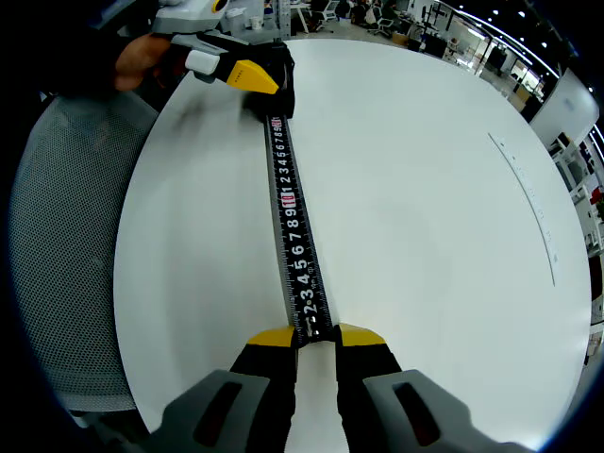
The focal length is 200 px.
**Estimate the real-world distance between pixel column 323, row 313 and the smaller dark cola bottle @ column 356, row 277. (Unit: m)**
I can't see the smaller dark cola bottle here.

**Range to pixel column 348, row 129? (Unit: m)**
0.196 meters, roughly.

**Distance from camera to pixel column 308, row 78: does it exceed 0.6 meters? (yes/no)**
no

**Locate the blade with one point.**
column 292, row 227

